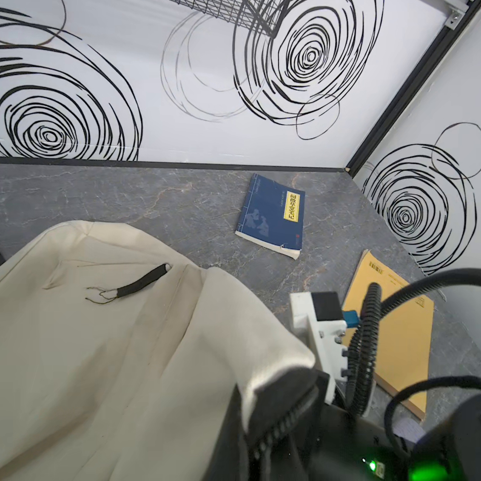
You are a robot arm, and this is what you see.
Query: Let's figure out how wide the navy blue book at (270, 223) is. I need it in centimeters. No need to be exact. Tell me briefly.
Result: Looks like 13 centimetres.
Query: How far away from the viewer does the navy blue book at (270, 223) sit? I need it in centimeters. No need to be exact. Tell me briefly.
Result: About 57 centimetres.
